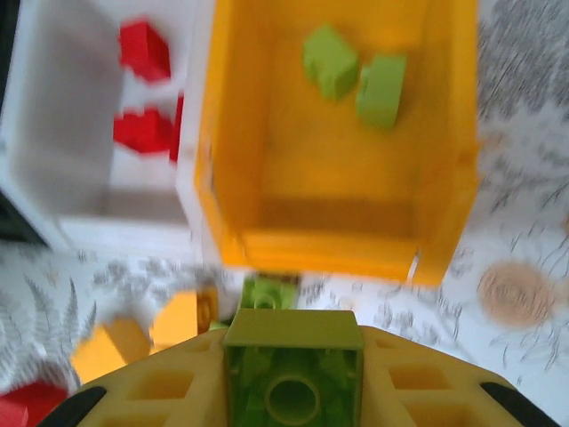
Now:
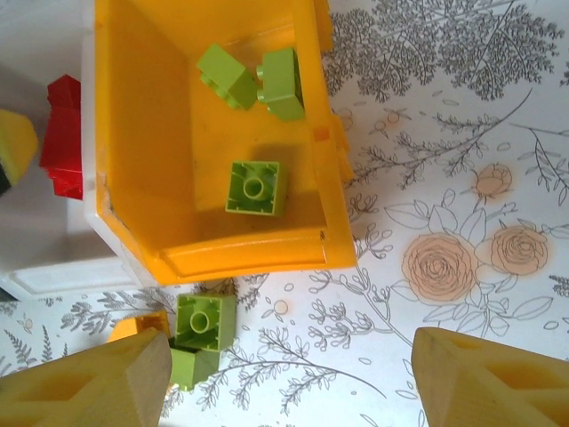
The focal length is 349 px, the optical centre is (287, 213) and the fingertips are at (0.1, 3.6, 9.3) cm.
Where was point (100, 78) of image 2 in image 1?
[219, 37]
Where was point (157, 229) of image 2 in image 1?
[238, 208]
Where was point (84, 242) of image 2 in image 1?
[131, 200]
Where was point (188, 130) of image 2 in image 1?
[268, 109]
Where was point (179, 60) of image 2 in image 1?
[272, 30]
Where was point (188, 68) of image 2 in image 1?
[277, 40]
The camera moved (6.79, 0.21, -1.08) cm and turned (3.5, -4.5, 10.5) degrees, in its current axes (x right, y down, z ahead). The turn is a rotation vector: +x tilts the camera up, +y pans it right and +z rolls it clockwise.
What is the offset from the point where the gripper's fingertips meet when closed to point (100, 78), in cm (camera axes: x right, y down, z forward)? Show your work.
Same point in image 1: (219, 37)
Lens distortion: small
With the camera's turn undone = (219, 37) rotated by (-3.5, 4.5, -10.5) degrees = (221, 77)
Parallax in x = 221 - 100 = 121 px
Pixels from centre = 221 - 287 = -66 px
Depth = (focal length * move right - pixels from centre * move ahead) / parallax = (349 * 6.79 - (-66) * (-1.08)) / 121 = (2369.71 - 71.28) / 121 = 2298.43 / 121 = 19.0 cm
Right of the camera = (x - centre x) * depth / focal length = (100 - 287) * 19.0 / 349 = -10.2 cm
Down from the camera = (y - centre y) * depth / focal length = (78 - 213) * 19.0 / 349 = -7.3 cm
From the fingertips = (right, down, depth) - fingertips = (-10.2, -7.3, 19.0) - (0.1, 3.6, 9.3) = (-10.3, -10.9, 9.7) cm
If I closed now, would that point be between the fingertips? no
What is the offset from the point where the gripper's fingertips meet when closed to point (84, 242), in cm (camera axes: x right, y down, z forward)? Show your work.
Same point in image 1: (131, 200)
Lens distortion: small
With the camera's turn undone = (131, 200) rotated by (-3.5, 4.5, -10.5) degrees = (165, 247)
Parallax in x = 165 - 84 = 81 px
Pixels from centre = 165 - 287 = -122 px
Depth = (focal length * move right - pixels from centre * move ahead) / parallax = (349 * 6.79 - (-122) * (-1.08)) / 81 = (2369.71 - 131.76) / 81 = 2237.95 / 81 = 27.6 cm
Right of the camera: about -16.2 cm
Down from the camera: about 2.3 cm
From the fingertips = (right, down, depth) - fingertips = (-16.2, 2.3, 27.6) - (0.1, 3.6, 9.3) = (-16.3, -1.3, 18.3) cm
If I closed now, would that point be between the fingertips? no
